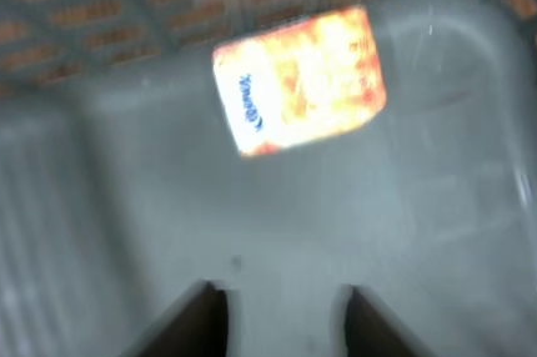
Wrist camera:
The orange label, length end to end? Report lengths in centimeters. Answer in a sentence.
I make the orange label about 7.8 cm.

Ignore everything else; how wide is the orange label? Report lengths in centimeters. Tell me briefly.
5.5 cm, roughly.

